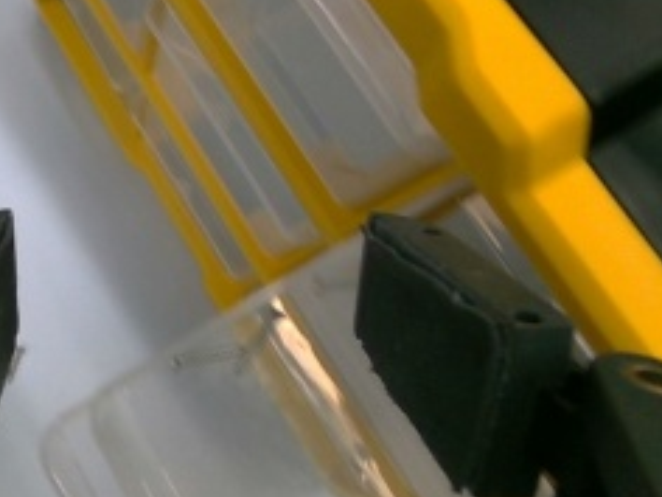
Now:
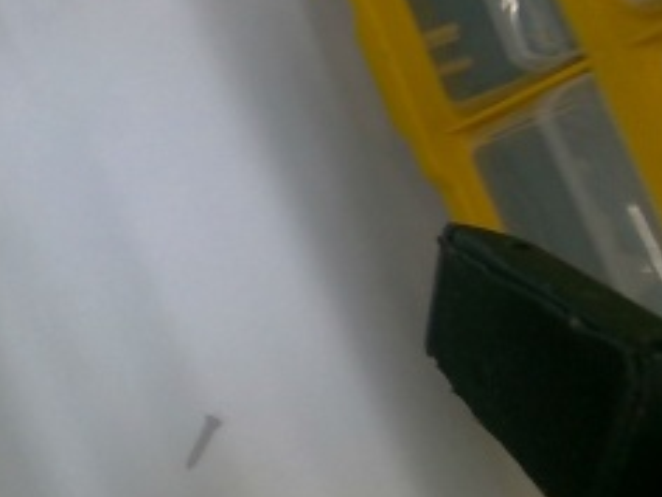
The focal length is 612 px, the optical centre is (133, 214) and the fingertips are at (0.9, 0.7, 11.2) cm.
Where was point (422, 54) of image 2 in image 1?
[114, 94]
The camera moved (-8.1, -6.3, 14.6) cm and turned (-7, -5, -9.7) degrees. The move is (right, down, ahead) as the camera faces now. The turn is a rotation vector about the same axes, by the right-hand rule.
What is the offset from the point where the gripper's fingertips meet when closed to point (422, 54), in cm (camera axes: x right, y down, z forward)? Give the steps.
Match in image 1: (114, 94)
Lens distortion: small
Corrected for the turn = (114, 94) rotated by (7, 5, 9.7) degrees = (195, 17)
Parallax in x = 195 - 422 = -227 px
Pixels from centre = 195 - 133 = 62 px
Depth = (focal length * move right - pixels from centre * move ahead) / parallax = (612 * (-8.1) - 62 * 14.6) / (-227) = (-4957.2 - 905.2) / (-227) = -5862.4 / (-227) = 25.8 cm
Right of the camera = (x - centre x) * depth / focal length = (422 - 133) * 25.8 / 612 = 12.2 cm
Down from the camera = (y - centre y) * depth / focal length = (54 - 214) * 25.8 / 612 = -6.7 cm
From the fingertips = (right, down, depth) - fingertips = (12.2, -6.7, 25.8) - (0.9, 0.7, 11.2) = (11.3, -7.4, 14.6) cm
Would the fingertips close on that exact spot? no
